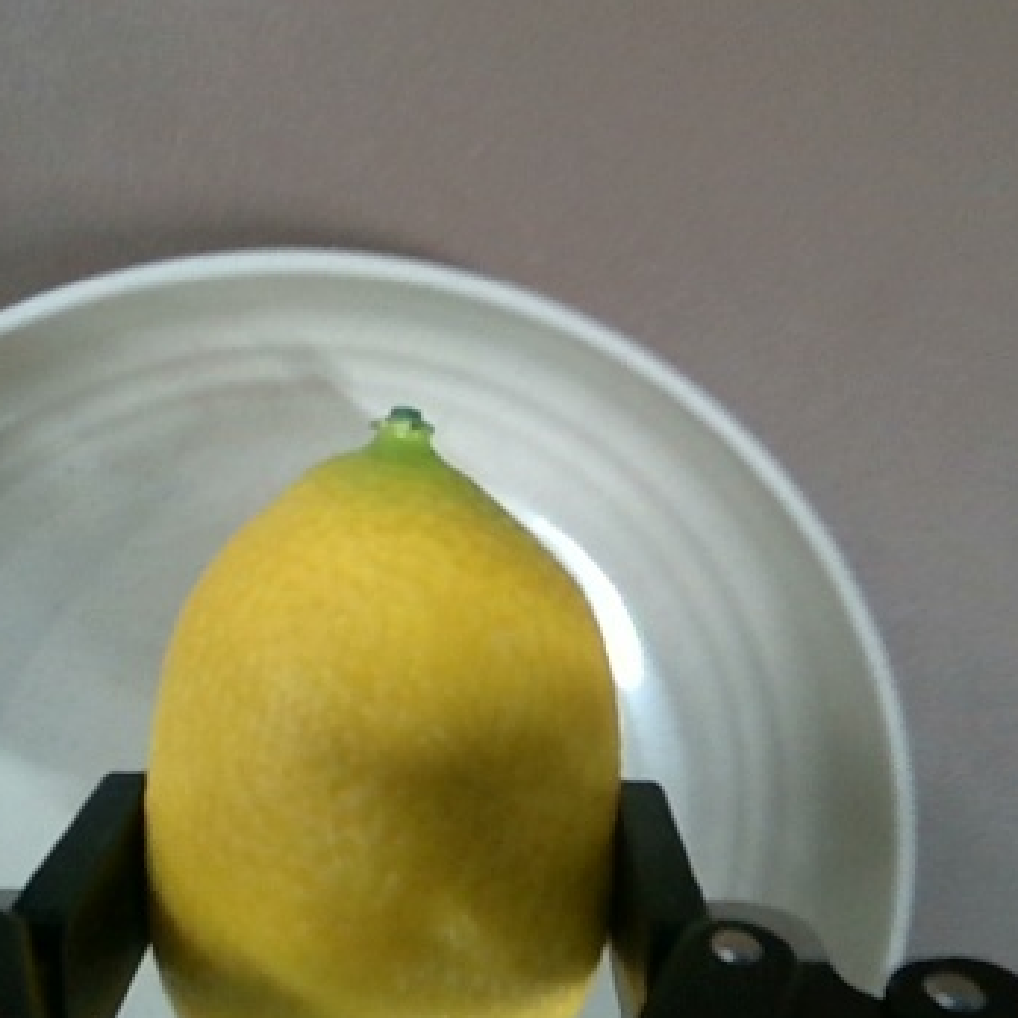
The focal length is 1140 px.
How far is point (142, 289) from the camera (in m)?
0.157
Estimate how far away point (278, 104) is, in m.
0.185
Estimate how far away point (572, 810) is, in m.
0.136
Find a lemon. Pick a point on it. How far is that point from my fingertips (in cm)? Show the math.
Where the fingertips would meet: pixel (382, 864), depth ≈ 16.4 cm
Lemon: pixel (381, 795), depth ≈ 12.6 cm
Ahead = object depth - fingertip depth = 12.6 - 16.4 = -3.8 cm
Right of the fingertips ≈ 0.2 cm
Down from the fingertips ≈ -2.2 cm
Straight-line distance = sqrt(ahead^2 + right^2 + down^2) = sqrt((-3.8)^2 + 0.2^2 + (-2.2)^2) = 4.4 cm
